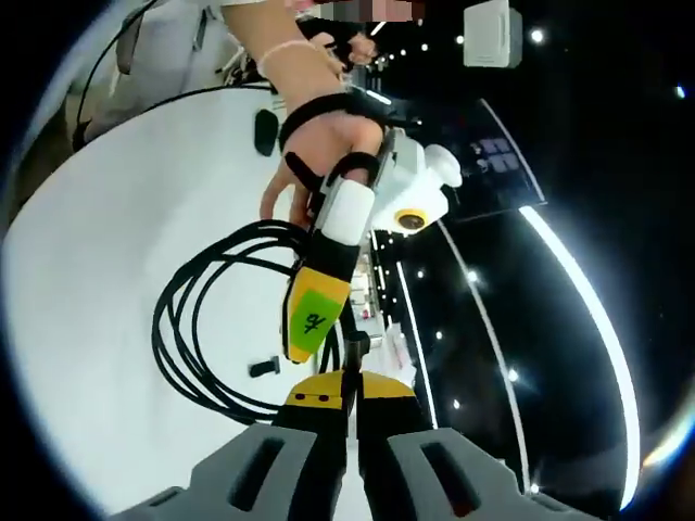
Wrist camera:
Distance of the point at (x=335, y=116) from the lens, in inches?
5.4
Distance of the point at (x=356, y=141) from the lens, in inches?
5.4
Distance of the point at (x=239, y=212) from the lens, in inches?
11.1
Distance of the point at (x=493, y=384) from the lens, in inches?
98.8
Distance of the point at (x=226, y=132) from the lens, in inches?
8.8
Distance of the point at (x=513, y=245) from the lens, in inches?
95.3
